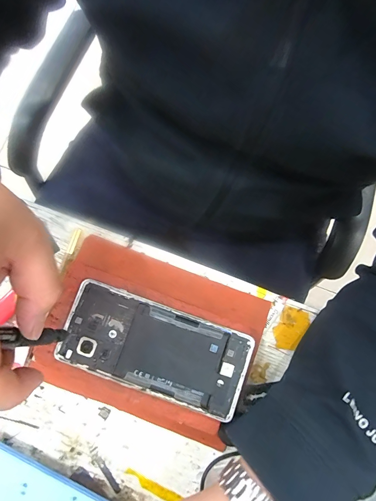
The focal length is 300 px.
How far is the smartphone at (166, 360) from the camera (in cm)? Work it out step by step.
Edge pixels: (67, 317), (243, 382)
True size across the view ≈ 16.3 cm
Size in pixels = sqrt((243 - 67)^2 + (382 - 317)^2) = 188 px
Depth = focal length * true size / size in pixels = 300 * 16.3 / 188 = 26.0 cm
